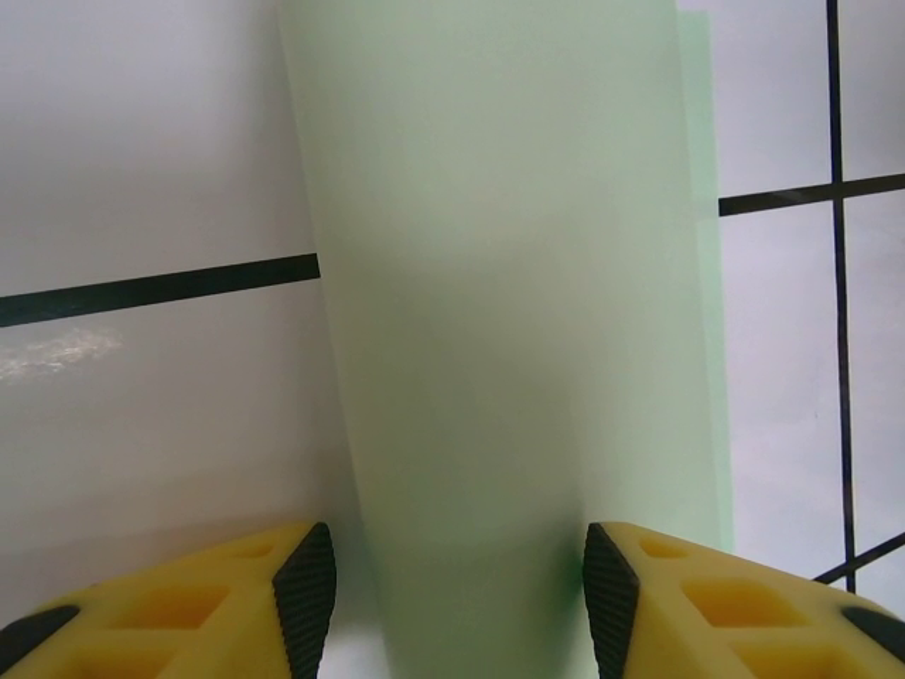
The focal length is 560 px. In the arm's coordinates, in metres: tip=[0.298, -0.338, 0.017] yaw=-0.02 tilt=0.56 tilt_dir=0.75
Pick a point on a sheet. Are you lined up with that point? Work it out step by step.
Sheet: pixel (509, 282)
Where the gripper would land: (442, 531)
Error right in the image ≈ 0.012 m
Error up in the image ≈ 0.044 m
Image right, in the arm's axes = (cos(yaw), sin(yaw)) = (cos(-0.02), sin(-0.02)) = (1.000, -0.020)
Image up, in the arm's axes = (-sin(yaw), cos(yaw)) = (0.020, 1.000)
Move = error right × image right + error up × image up = 0.012 × (1.000, -0.020) + 0.044 × (0.020, 1.000) = (0.013, 0.044) m
Target = tip + move = (0.298, -0.338) + (0.013, 0.044) = (0.311, -0.294) m
Length of the move = √(0.013² + 0.044²) = 0.046 m
Lined up (within 0.02 m)? 0.046 ≥ 0.02, so no
